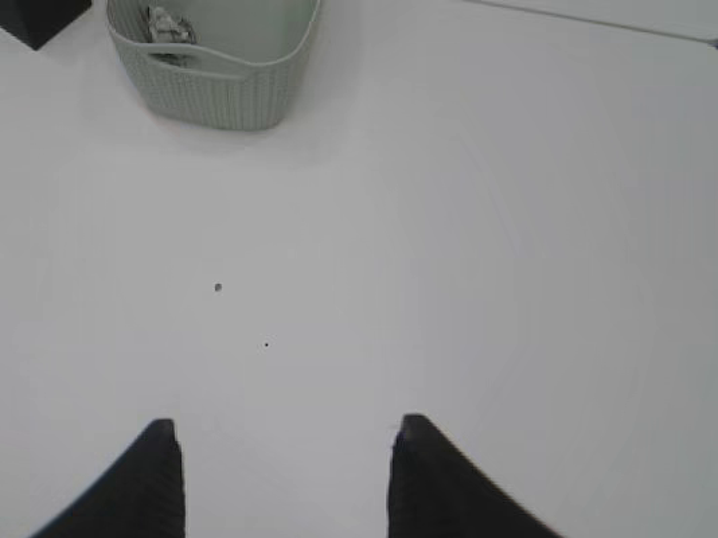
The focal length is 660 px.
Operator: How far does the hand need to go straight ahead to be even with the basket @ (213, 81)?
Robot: Approx. 40.4 centimeters.
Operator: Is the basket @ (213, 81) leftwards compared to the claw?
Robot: yes
